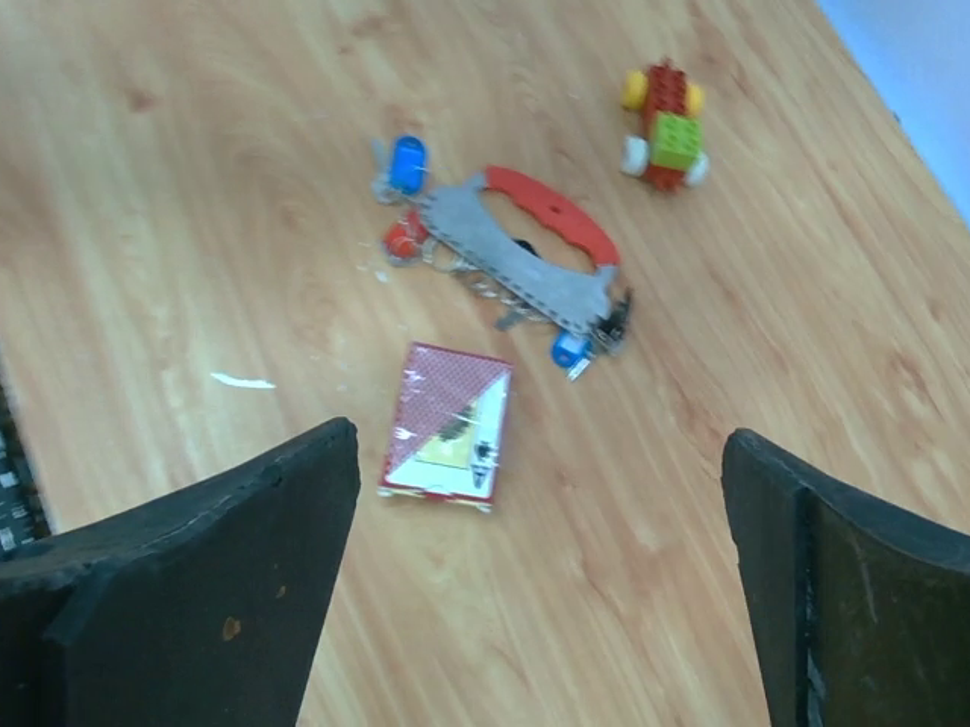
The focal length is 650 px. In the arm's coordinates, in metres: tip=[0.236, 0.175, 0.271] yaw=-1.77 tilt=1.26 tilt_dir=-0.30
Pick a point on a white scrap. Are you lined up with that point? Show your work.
White scrap: at (240, 382)
Where the gripper would land, going straight down: (437, 542)
Gap right in the picture ≈ -0.122 m
Gap up in the picture ≈ 0.089 m
Picture right, in the arm's axes = (cos(yaw), sin(yaw)) = (cos(-1.77), sin(-1.77)) = (-0.198, -0.980)
Picture up, in the arm's axes = (-sin(yaw), cos(yaw)) = (0.980, -0.198)
Move = gap right × picture right + gap up × picture up = -0.122 × (-0.198, -0.980) + 0.089 × (0.980, -0.198) = (0.111, 0.102) m
Target = tip + move = (0.236, 0.175) + (0.111, 0.102) = (0.347, 0.277) m
Distance to move = √(0.111² + 0.102²) = 0.151 m
Lined up (within 0.02 m)? 0.151 ≥ 0.02, so no
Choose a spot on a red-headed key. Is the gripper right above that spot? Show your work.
Red-headed key: at (406, 238)
Where the gripper would land, going straight down: (437, 542)
Gap right in the picture ≈ -0.033 m
Gap up in the picture ≈ 0.196 m
Picture right, in the arm's axes = (cos(yaw), sin(yaw)) = (cos(-1.77), sin(-1.77)) = (-0.198, -0.980)
Picture up, in the arm's axes = (-sin(yaw), cos(yaw)) = (0.980, -0.198)
Move = gap right × picture right + gap up × picture up = -0.033 × (-0.198, -0.980) + 0.196 × (0.980, -0.198) = (0.199, -0.006) m
Target = tip + move = (0.236, 0.175) + (0.199, -0.006) = (0.435, 0.169) m
Distance to move = √(0.199² + (-0.006)²) = 0.199 m
Lined up (within 0.02 m)? 0.199 ≥ 0.02, so no
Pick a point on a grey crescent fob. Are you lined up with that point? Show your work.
Grey crescent fob: at (520, 273)
Where the gripper would land, going straight down: (437, 542)
Gap right in the picture ≈ 0.044 m
Gap up in the picture ≈ 0.178 m
Picture right, in the arm's axes = (cos(yaw), sin(yaw)) = (cos(-1.77), sin(-1.77)) = (-0.198, -0.980)
Picture up, in the arm's axes = (-sin(yaw), cos(yaw)) = (0.980, -0.198)
Move = gap right × picture right + gap up × picture up = 0.044 × (-0.198, -0.980) + 0.178 × (0.980, -0.198) = (0.166, -0.078) m
Target = tip + move = (0.236, 0.175) + (0.166, -0.078) = (0.402, 0.097) m
Distance to move = √(0.166² + (-0.078)²) = 0.183 m
Lined up (within 0.02 m)? 0.183 ≥ 0.02, so no
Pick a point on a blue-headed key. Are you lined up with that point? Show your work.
Blue-headed key: at (408, 159)
Where the gripper would land, going straight down: (437, 542)
Gap right in the picture ≈ -0.038 m
Gap up in the picture ≈ 0.255 m
Picture right, in the arm's axes = (cos(yaw), sin(yaw)) = (cos(-1.77), sin(-1.77)) = (-0.198, -0.980)
Picture up, in the arm's axes = (-sin(yaw), cos(yaw)) = (0.980, -0.198)
Move = gap right × picture right + gap up × picture up = -0.038 × (-0.198, -0.980) + 0.255 × (0.980, -0.198) = (0.257, -0.013) m
Target = tip + move = (0.236, 0.175) + (0.257, -0.013) = (0.493, 0.162) m
Distance to move = √(0.257² + (-0.013)²) = 0.257 m
Lined up (within 0.02 m)? 0.257 ≥ 0.02, so no
